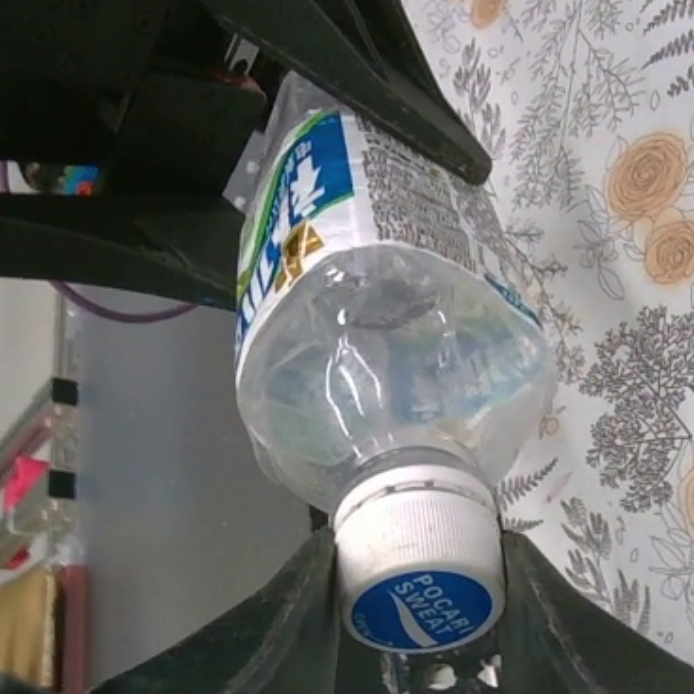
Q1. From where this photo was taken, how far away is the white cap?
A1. 13.2cm

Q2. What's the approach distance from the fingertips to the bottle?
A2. 3.0cm

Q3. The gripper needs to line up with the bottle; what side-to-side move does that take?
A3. 0.5cm to the left

